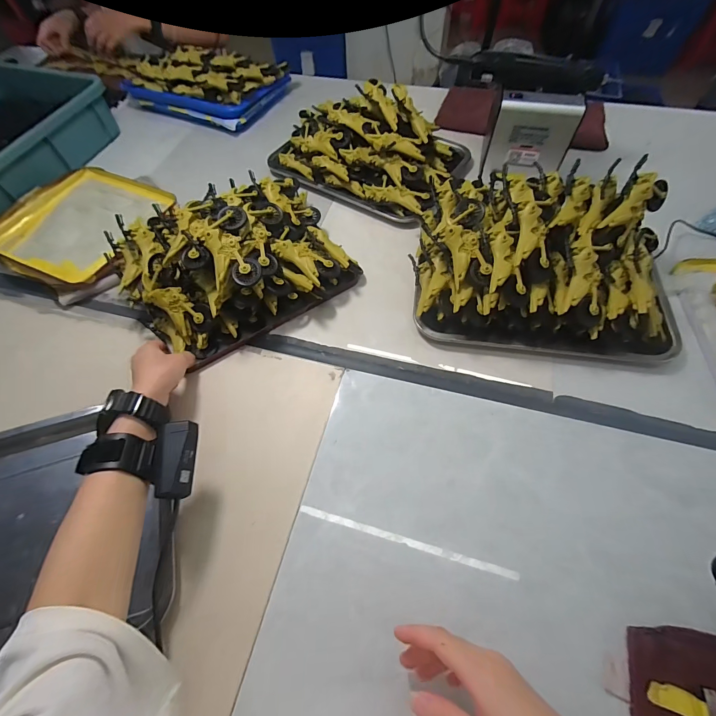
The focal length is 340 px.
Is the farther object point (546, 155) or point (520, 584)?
point (546, 155)

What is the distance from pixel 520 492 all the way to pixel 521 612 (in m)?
0.115

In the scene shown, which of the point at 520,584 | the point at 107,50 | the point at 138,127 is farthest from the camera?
the point at 107,50

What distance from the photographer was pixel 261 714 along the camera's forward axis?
0.304m

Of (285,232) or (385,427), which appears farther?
(285,232)

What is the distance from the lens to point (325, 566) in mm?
358

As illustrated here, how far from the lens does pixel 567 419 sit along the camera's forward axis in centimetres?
42.9

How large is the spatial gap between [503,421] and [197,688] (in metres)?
0.412

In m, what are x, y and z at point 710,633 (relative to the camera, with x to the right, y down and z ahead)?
(0.328, 0.256, 0.318)

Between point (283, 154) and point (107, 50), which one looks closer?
point (283, 154)

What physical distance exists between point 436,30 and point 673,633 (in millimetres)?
2077

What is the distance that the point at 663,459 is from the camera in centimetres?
40.0

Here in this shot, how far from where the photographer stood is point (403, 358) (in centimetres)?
47.9

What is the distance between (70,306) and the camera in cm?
54.3

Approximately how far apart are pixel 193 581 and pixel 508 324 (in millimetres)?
474

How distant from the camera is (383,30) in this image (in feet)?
5.348

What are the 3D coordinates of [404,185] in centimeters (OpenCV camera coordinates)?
(8.2, -29.9, 59.4)

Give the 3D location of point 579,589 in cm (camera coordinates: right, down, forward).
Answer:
(22.5, 23.4, 34.6)

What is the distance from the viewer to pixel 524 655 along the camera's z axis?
12.74 inches

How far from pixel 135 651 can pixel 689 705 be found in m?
0.449

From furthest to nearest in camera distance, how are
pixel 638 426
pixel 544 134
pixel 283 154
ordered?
pixel 283 154 → pixel 544 134 → pixel 638 426

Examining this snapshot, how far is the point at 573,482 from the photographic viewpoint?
15.40 inches

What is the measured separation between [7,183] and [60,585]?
2.359ft
